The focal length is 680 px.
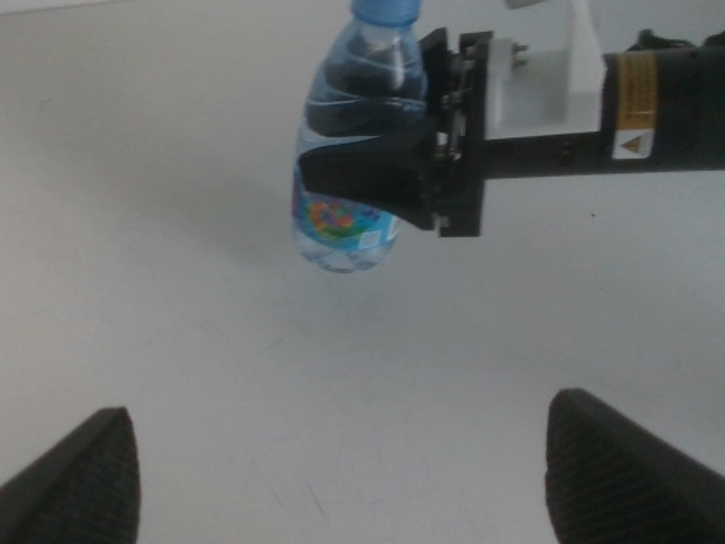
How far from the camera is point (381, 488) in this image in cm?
34.9

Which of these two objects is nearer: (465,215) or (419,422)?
(465,215)

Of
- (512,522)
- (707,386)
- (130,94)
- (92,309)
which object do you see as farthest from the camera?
(130,94)

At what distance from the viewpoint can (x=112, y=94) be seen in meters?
0.510

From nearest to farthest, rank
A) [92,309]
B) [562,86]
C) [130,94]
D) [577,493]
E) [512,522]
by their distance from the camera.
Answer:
[577,493]
[562,86]
[512,522]
[92,309]
[130,94]

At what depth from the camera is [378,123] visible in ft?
0.965

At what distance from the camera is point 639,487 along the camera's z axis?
9.0 cm

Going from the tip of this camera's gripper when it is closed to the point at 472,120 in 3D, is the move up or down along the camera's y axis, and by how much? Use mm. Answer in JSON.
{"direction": "up", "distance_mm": 95}

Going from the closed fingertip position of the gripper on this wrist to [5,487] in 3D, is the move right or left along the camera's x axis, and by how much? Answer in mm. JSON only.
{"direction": "left", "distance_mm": 45}

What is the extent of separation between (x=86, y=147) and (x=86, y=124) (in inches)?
0.99

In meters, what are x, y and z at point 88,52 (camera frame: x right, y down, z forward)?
(-0.218, -0.175, 0.537)

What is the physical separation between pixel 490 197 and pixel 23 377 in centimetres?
32.9

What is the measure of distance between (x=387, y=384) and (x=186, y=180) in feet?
0.658

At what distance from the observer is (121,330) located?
383mm

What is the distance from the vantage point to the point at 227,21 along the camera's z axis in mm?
592

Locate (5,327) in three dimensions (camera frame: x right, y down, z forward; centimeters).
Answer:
(-19.8, 3.1, 37.3)

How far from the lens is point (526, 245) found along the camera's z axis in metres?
0.478

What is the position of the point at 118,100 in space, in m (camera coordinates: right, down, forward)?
(-0.183, -0.129, 0.508)

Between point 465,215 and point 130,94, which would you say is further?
point 130,94

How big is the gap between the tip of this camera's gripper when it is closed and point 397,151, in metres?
0.187

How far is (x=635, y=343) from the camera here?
0.437 meters

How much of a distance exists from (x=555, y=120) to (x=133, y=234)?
266 millimetres

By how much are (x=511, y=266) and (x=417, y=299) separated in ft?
0.244

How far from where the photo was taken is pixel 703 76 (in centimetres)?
28.4

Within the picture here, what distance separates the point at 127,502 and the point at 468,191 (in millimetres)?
212

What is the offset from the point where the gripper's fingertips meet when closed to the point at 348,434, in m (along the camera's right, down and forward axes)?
(-0.006, 0.056, 0.245)

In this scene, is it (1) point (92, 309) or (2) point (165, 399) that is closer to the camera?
(2) point (165, 399)
